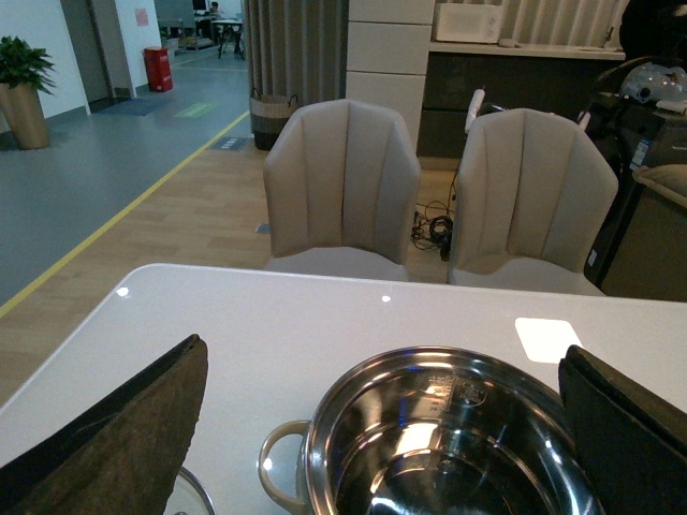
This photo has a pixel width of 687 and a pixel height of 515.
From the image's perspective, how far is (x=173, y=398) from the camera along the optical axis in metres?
0.08

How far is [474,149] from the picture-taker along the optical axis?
1.28m

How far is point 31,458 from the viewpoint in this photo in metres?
0.06

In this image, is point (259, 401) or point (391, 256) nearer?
point (259, 401)

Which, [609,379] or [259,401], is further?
[259,401]

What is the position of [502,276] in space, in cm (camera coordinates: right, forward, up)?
(50.8, 135.2, -4.1)

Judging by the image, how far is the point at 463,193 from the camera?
1.28 m

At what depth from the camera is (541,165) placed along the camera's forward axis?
1316mm

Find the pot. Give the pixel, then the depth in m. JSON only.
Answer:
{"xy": [323, 452], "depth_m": 0.332}

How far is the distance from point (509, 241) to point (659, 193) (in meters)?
0.71

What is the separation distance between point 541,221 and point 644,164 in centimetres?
72.7

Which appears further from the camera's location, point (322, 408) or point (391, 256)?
point (391, 256)

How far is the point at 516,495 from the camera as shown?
38.2cm

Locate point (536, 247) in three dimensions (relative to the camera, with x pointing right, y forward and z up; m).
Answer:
(0.651, 1.432, 0.054)

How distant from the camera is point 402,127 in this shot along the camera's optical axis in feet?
4.26

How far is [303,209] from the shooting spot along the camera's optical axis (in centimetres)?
142.2

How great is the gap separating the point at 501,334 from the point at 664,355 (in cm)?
24.4

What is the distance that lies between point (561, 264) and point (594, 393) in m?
1.47
